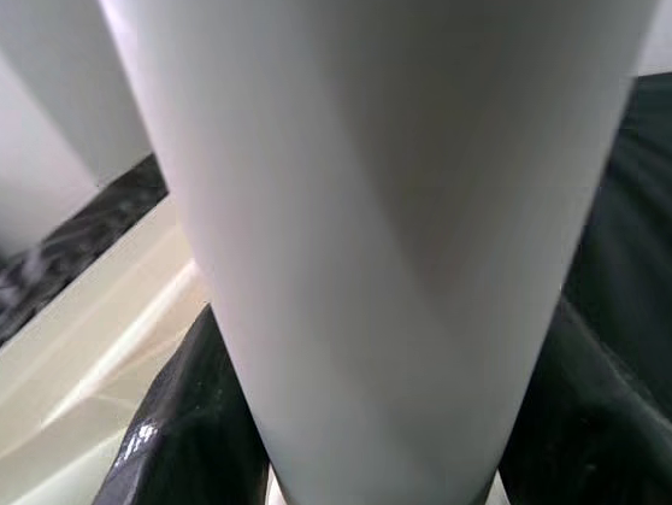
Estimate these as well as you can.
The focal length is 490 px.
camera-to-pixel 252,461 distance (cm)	6.3
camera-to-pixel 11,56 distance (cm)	78.2
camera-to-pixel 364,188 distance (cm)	4.9
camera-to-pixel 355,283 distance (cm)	5.5
